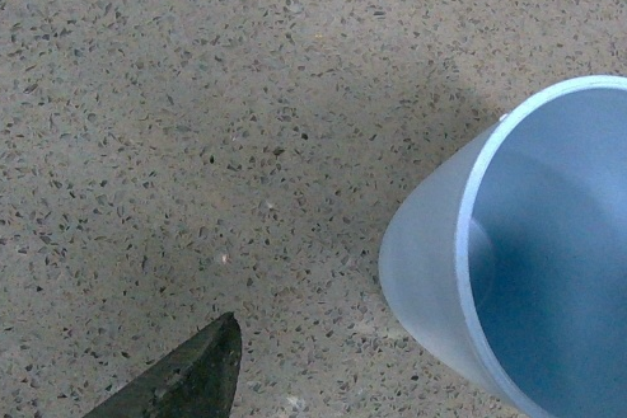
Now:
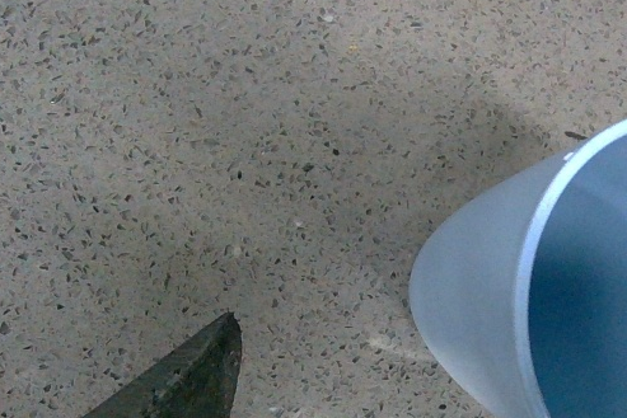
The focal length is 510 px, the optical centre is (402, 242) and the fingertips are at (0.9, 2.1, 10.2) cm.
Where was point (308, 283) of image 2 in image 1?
[281, 262]
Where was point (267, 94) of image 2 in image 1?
[237, 82]
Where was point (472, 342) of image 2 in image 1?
[433, 311]
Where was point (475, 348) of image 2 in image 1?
[436, 317]
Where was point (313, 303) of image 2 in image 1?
[287, 280]
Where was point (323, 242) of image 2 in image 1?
[295, 222]
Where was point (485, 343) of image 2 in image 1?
[442, 311]
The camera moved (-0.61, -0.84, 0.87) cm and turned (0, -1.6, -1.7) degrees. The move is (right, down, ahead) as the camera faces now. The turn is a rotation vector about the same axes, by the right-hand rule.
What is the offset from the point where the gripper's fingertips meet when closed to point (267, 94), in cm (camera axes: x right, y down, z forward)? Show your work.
Same point in image 1: (237, 82)
Lens distortion: small, but the parallax is too slight for a reliable depth
Estimated depth ≈ 17.6 cm
Right of the camera = (x − centre x) × depth / focal length = (267 − 402) × 17.6 / 510 = -4.7 cm
Down from the camera = (y − centre y) × depth / focal length = (94 − 242) × 17.6 / 510 = -5.1 cm
From the fingertips = (right, down, depth) − fingertips = (-4.7, -5.1, 17.6) − (0.9, 2.1, 10.2) = (-5.6, -7.2, 7.4) cm
Between the fingers? no
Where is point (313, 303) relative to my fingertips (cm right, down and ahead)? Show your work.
Same point in image 1: (287, 280)
Lens distortion: small
Without the rotation = (287, 280) rotated by (0, 1.6, 1.7) degrees = (301, 277)
Disparity in y = 277 − 303 = -26 px
Pixels from centre = 277 − 242 = 35 px
Depth = (focal length × move down − pixels from centre × move ahead) / disparity = (510 × (-0.84) − 35 × 0.87) / (-26) = (-428.4 − 30.45) / (-26) = -458.85 / (-26) = 17.6 cm
Right of the camera = (x − centre x) × depth / focal length = (313 − 402) × 17.6 / 510 = -3.1 cm
Down from the camera = (y − centre y) × depth / focal length = (303 − 242) × 17.6 / 510 = 2.1 cm
From the fingertips = (right, down, depth) − fingertips = (-3.1, 2.1, 17.6) − (0.9, 2.1, 10.2) = (-4.0, 0.0, 7.4) cm
Between the fingers? no
